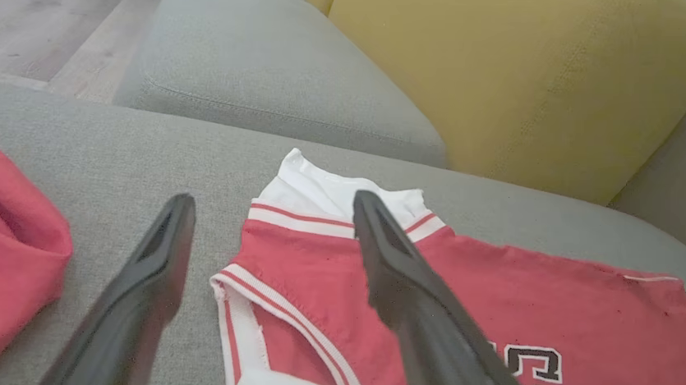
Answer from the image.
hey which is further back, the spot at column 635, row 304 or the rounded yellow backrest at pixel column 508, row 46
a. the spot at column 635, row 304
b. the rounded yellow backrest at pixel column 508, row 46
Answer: b
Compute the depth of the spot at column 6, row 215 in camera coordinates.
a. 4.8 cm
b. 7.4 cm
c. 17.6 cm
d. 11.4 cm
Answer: c
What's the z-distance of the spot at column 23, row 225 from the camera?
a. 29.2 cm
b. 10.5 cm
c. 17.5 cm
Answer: c
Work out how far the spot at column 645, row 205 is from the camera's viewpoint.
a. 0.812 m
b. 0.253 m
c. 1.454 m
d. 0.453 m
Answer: a
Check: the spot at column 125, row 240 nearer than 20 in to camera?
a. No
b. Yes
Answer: b
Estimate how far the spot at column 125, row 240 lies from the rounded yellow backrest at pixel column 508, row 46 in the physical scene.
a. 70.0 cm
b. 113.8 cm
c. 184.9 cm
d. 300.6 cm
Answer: a
